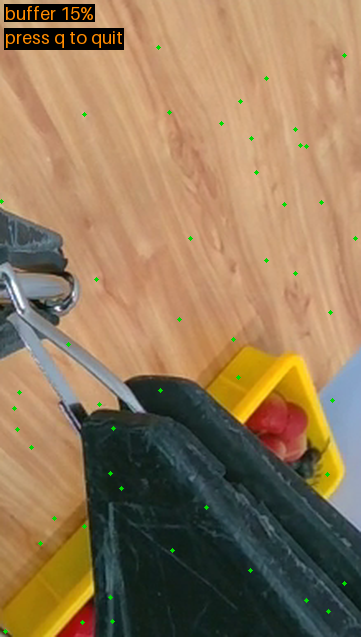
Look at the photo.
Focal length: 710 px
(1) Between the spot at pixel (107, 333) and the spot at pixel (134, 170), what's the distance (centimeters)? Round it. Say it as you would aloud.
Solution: fourteen centimetres
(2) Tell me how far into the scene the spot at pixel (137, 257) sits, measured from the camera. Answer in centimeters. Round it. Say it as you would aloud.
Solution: fifty-eight centimetres
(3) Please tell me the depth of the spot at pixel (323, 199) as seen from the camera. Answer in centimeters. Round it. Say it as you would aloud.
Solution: seventy-three centimetres
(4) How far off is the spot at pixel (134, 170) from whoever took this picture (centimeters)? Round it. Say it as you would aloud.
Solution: fifty-four centimetres
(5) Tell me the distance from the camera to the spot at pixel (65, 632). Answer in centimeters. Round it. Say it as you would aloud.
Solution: sixty-two centimetres
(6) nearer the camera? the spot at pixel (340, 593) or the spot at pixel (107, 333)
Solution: the spot at pixel (340, 593)
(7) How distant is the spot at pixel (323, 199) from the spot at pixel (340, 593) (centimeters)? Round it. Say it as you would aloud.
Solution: sixty-five centimetres
